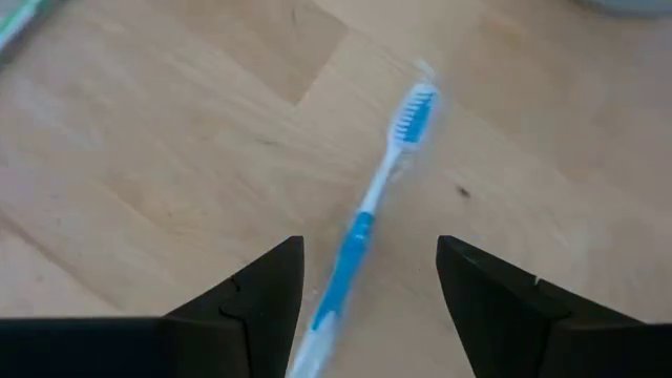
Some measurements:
how far till the fingertips are even with the blue brush @ (370, 214)
Give it in centimetres. Round it. Use a full sentence.
For the fingertips to be even with the blue brush @ (370, 214), the arm must advance 6 centimeters.
Can you confirm the jaws are lined up with the blue brush @ (370, 214) to within 4 centimeters?
Yes
